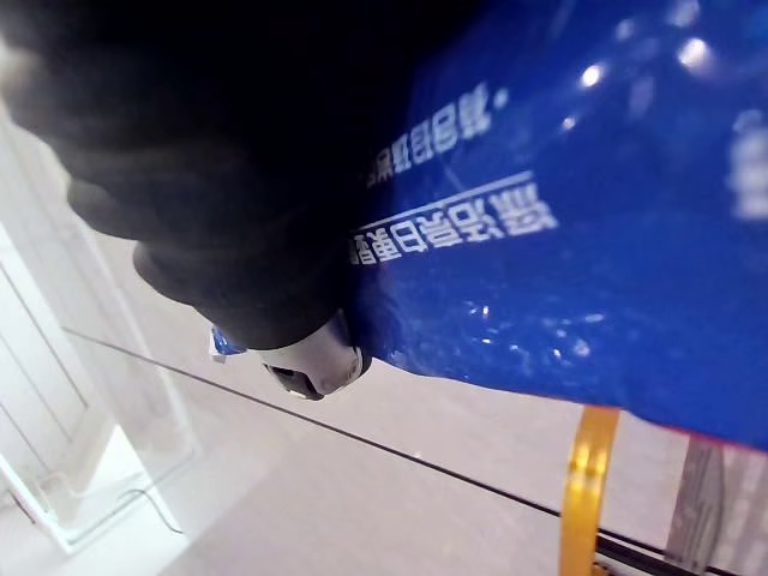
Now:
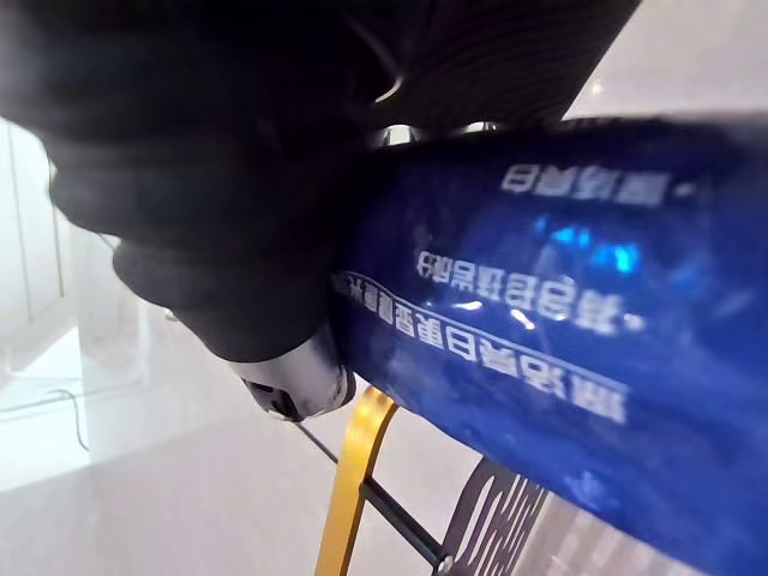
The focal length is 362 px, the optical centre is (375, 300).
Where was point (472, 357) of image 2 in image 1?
moved
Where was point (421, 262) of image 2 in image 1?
moved
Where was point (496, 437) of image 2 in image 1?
on the gripper
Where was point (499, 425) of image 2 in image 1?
on the gripper
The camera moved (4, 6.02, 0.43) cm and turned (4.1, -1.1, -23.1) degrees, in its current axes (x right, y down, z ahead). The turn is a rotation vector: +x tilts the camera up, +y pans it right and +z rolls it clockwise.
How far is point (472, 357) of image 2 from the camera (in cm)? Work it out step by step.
In image 1: it moved, so can't triangulate
Depth ~ 6.3 cm
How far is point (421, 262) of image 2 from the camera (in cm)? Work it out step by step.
In image 1: it moved, so can't triangulate
Depth ~ 6.6 cm
